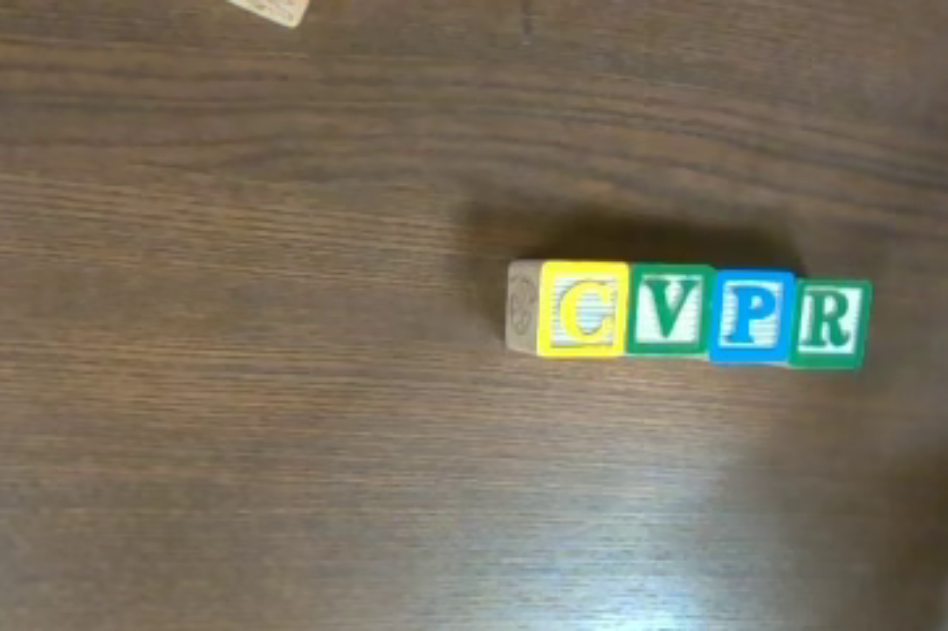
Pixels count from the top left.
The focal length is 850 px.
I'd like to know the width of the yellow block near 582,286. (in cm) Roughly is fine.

Around 3 centimeters

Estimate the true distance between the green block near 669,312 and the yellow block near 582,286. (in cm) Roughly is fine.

Around 3 centimeters

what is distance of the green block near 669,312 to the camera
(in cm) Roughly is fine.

Around 28 centimeters

